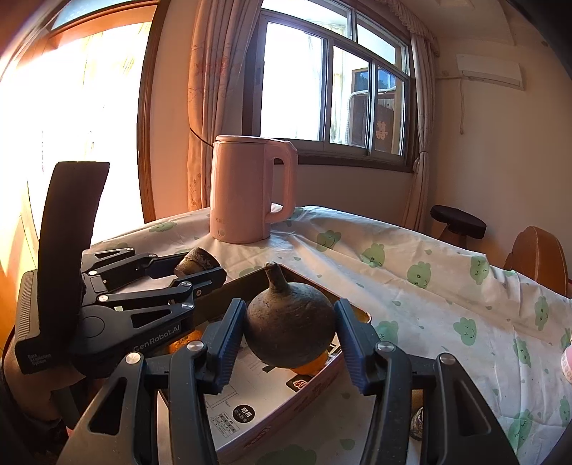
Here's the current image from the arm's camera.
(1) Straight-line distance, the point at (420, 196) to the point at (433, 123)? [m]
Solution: 0.82 m
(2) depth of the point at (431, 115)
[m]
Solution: 1.57 m
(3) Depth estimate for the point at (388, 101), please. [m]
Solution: 1.59 m
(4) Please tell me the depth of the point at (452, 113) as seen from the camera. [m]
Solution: 1.54 m
